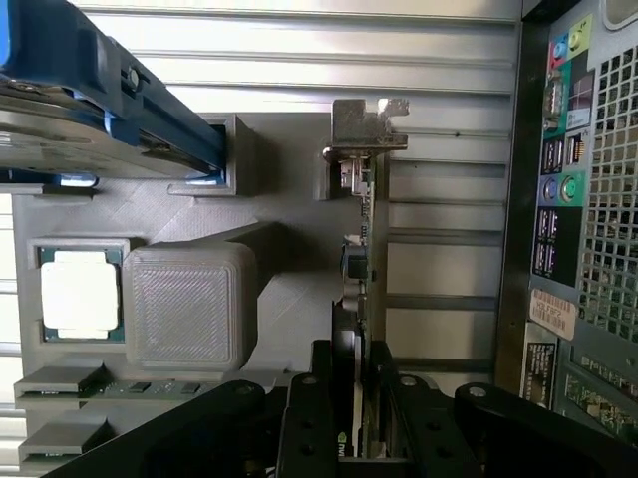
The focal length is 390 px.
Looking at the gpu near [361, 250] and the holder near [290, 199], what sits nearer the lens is the gpu.
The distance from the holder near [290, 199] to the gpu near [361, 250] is 8 cm.
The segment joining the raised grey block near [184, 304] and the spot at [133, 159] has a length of 9 cm.
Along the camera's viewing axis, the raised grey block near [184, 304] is 9 cm out.
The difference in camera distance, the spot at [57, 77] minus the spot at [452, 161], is -16 cm.
